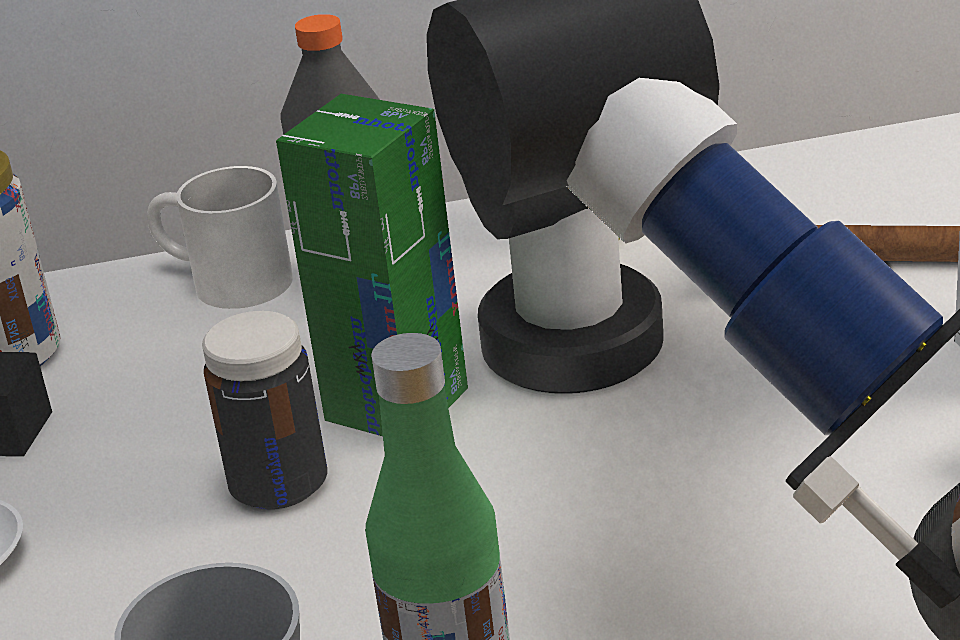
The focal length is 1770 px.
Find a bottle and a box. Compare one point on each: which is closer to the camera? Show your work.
Bottle: at (429, 510), depth ≈ 78.2 cm
Box: at (370, 245), depth ≈ 103.5 cm
Depths: 78.2 < 103.5
Answer: bottle
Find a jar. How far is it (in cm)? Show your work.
Location: (264, 409)
Edge pixels: (245, 312), (284, 507)
Size in the image = sqrt((284 - 245)^2 + (507 - 312)^2) = 199 px
Actual size ≈ 11.8 cm
Depth = focal length * actual size / size in the image = 1770 * 11.8 / 199 = 105.0 cm
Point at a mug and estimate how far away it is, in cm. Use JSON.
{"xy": [231, 240], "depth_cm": 123.9}
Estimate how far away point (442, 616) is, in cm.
80.3
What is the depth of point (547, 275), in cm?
111.7
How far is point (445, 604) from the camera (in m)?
0.800
